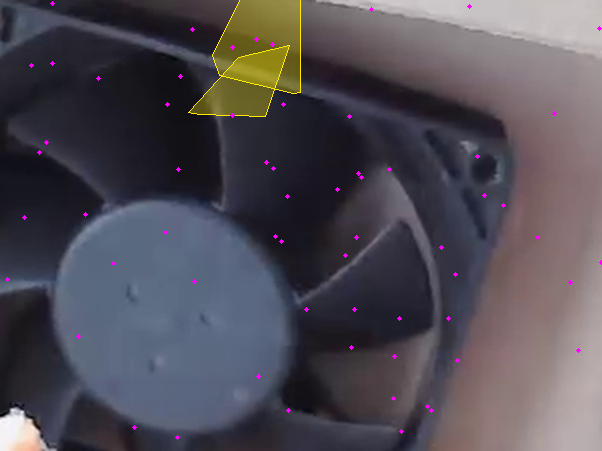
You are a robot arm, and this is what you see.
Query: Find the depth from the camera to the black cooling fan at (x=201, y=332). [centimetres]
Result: Around 19.1 centimetres.
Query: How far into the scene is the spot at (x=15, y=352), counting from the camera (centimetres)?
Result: The depth is 20.9 centimetres.
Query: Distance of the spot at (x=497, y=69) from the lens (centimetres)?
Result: 20.1 centimetres.
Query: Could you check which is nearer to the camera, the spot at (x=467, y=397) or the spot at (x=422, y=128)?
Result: The spot at (x=422, y=128) sits closer.
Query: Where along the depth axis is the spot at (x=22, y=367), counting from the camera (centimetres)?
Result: It's about 20.8 centimetres away.
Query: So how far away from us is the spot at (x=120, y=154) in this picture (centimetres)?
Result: Roughly 19.1 centimetres from the viewpoint.
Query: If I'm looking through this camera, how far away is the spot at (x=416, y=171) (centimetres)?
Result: About 18.1 centimetres.
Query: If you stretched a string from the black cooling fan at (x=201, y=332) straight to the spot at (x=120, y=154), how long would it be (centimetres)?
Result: My estimate is 3.4 centimetres.
